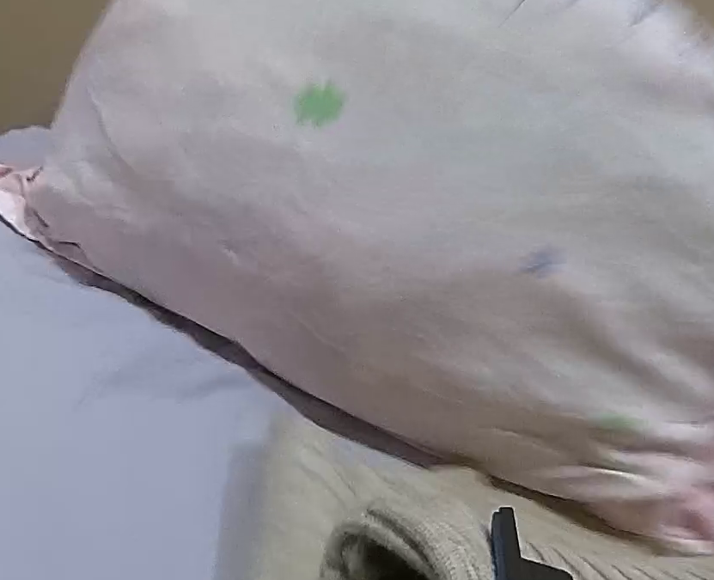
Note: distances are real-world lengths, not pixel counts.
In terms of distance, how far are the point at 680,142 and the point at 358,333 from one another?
205mm

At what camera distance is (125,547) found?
0.580 ft

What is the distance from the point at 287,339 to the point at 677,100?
25.0 centimetres

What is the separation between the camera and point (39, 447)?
191 mm

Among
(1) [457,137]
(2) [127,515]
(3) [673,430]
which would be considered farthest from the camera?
(3) [673,430]

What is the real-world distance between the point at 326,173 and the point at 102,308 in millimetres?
140

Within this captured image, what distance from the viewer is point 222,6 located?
249 millimetres

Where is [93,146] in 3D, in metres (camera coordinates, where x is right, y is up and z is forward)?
(-0.148, 0.084, 0.263)

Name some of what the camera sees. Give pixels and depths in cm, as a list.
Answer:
- pink pillow (479,222): 24.6 cm

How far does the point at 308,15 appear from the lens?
24.5 cm

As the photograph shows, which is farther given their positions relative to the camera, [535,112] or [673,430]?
[673,430]

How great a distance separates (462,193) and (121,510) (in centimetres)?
20.4

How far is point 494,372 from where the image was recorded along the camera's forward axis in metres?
0.262

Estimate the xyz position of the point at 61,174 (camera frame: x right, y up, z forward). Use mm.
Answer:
(-175, 74, 272)

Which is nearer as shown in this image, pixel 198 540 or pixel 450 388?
pixel 198 540

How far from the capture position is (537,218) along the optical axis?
0.248 meters

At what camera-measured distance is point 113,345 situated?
0.254 meters

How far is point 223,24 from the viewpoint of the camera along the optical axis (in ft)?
0.812
